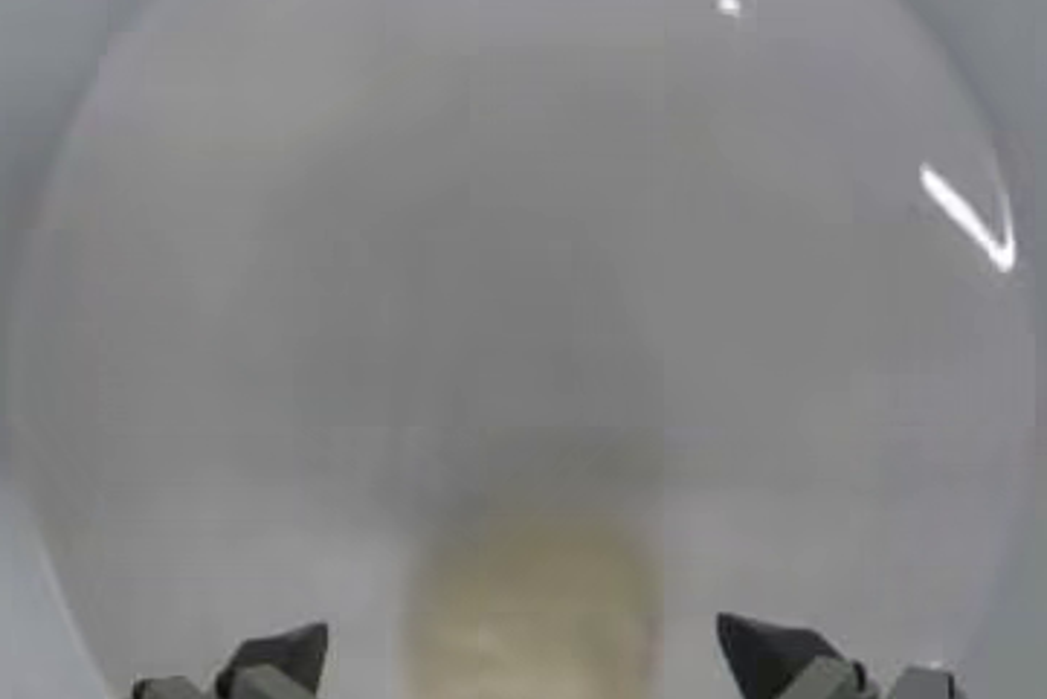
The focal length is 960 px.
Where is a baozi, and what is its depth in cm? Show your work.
Pixel: (538, 616)
Edge pixels: (407, 619), (659, 619)
Apparent span = 659 − 407 = 252 px
Physical span ≈ 8.2 cm
Depth = focal length × physical span ÷ apparent span = 960 × 8.2 ÷ 252 = 31.2 cm
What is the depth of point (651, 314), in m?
0.30
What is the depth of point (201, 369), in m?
0.27
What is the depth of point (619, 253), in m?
0.30
